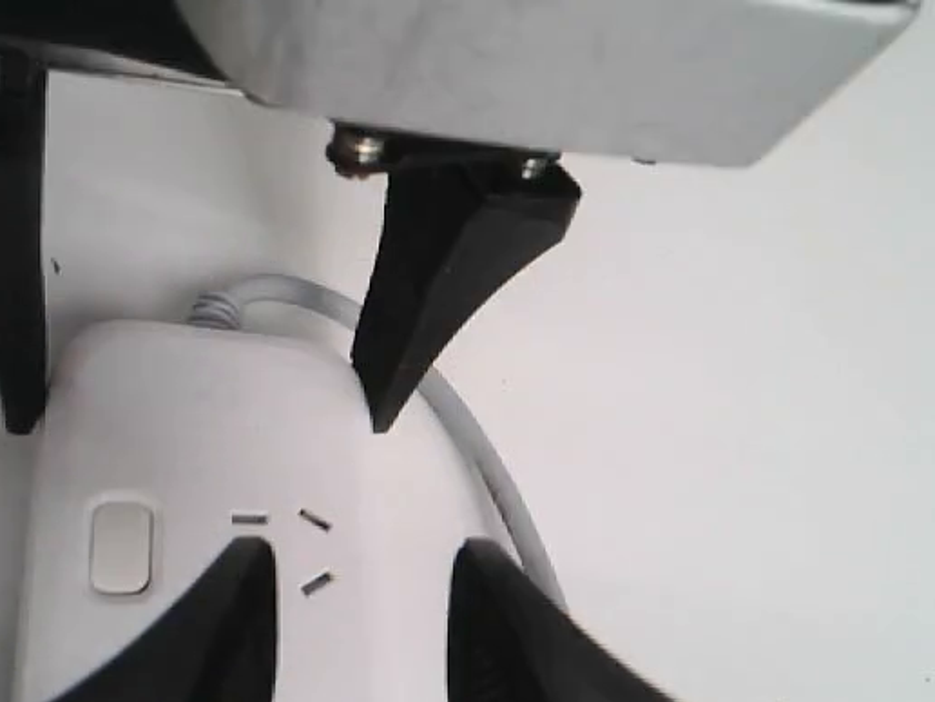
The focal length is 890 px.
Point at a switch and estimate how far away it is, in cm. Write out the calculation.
Location: (120, 548)
Endpoints: (122, 503), (122, 594)
Apparent size = 594 - 503 = 91 px
Real size ≈ 1.7 cm
Distance from the camera = focal length × real size / apparent size = 890 × 1.7 / 91 = 16.6 cm
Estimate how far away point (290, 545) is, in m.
0.18
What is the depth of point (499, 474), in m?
0.24
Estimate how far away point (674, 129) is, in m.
0.09
